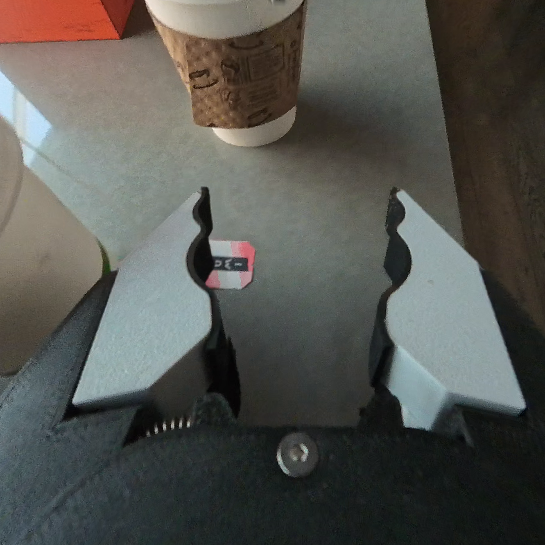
1. How do the spot at <180, 20> and the spot at <525, 352> compare, which is closer to the camera?
the spot at <525, 352>
2. Which has the larger distance to the camera, the spot at <392, 272> or the spot at <286, 411>?
the spot at <286, 411>
3. Find the depth of the spot at <539, 338>. Give it in mm.
approximately 69 mm
4. Estimate the camera's range to the spot at <116, 206>. Give it in mm.
approximately 213 mm
5. Need depth of the spot at <388, 36> from the camera. Give it in mm.
approximately 244 mm
6. What's the straight distance from the spot at <388, 36> over to the spot at <539, 338>? Give it in mm.
approximately 279 mm
7. Can you estimate how far the spot at <180, 20> is from the spot at <525, 352>? Give it in mm.
approximately 168 mm
